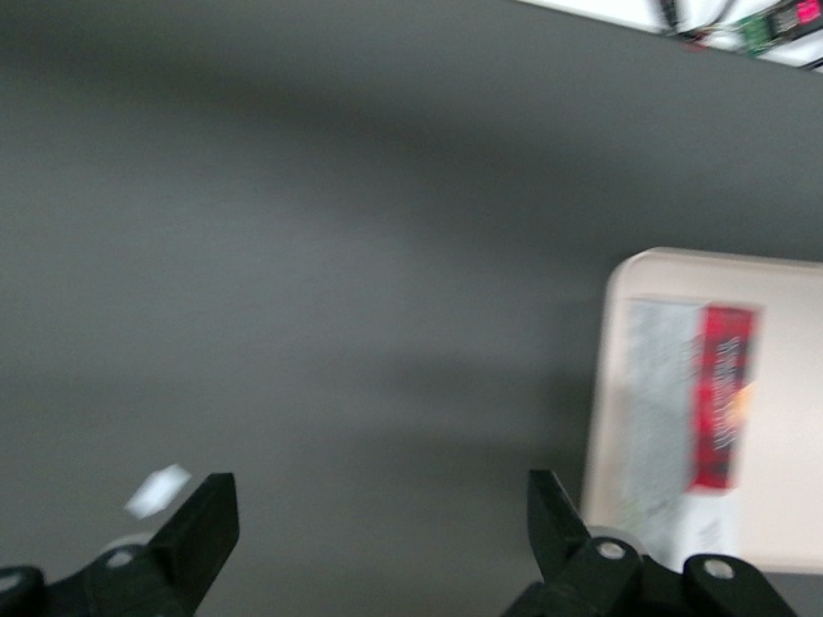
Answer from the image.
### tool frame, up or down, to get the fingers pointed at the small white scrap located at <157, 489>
Move the gripper down.

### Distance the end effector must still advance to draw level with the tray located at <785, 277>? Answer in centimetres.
27.1 cm from the fingertips.

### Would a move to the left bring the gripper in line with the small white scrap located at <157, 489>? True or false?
true

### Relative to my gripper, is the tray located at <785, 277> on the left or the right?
Right, no doubt.

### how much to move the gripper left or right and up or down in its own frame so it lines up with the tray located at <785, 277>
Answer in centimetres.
Shift 33.1 cm to the right and 4.1 cm up.

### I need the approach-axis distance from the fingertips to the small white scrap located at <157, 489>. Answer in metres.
I'd say 0.213 m.

